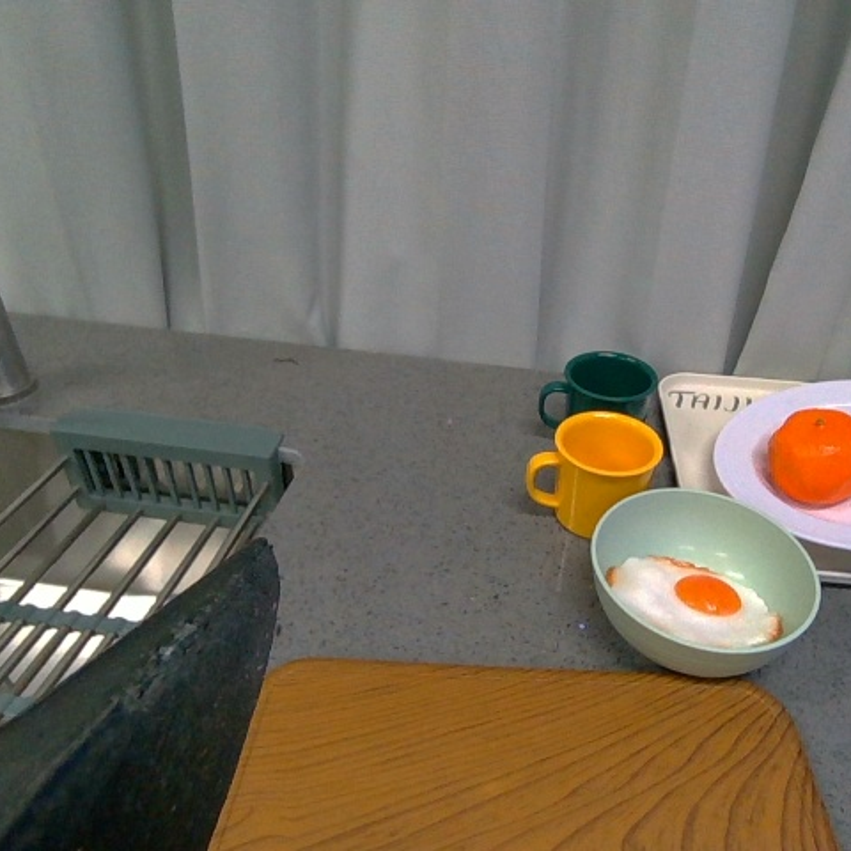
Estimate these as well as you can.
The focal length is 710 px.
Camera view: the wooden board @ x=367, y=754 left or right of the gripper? Relative to the gripper, the wooden board @ x=367, y=754 is on the left.
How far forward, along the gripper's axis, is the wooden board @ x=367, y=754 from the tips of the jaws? Looking down the gripper's axis, the fingertips are behind the wooden board @ x=367, y=754 by 14.5 centimeters.
